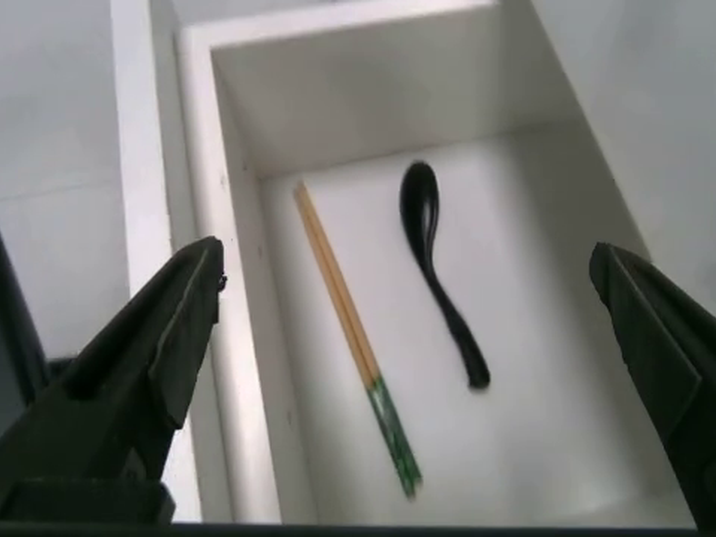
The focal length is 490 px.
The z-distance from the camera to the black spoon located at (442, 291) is 36 centimeters.
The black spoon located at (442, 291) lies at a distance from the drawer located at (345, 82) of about 16 centimeters.
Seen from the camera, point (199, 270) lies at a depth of 11 centimeters.
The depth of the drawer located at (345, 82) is 31 centimeters.
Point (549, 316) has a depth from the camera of 36 centimeters.
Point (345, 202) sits 39 centimeters from the camera.
